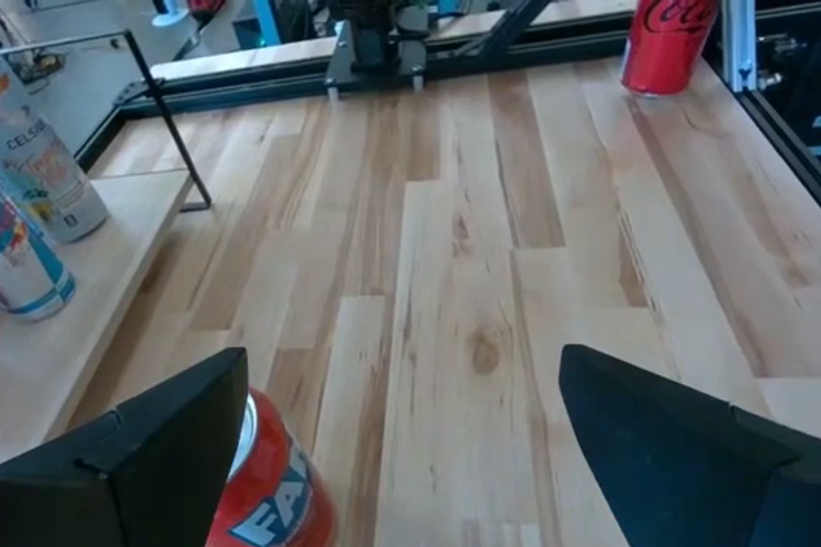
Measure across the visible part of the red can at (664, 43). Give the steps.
Real span ≈ 6.5 cm
Edge pixels: (629, 36), (700, 51)
Apparent span = √((700 - 629)² + (51 - 36)²) = 73 px
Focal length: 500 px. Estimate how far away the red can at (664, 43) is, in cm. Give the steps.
Distance = focal length · real span / apparent span = 500 · 6.5 / 73 = 44.5 cm
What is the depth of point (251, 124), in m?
0.641
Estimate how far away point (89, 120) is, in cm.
71.2
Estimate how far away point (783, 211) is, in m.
0.380
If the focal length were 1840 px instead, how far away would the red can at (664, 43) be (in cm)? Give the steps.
Distance = focal length · real span / apparent span = 1840 · 6.5 / 73 = 163.8 cm
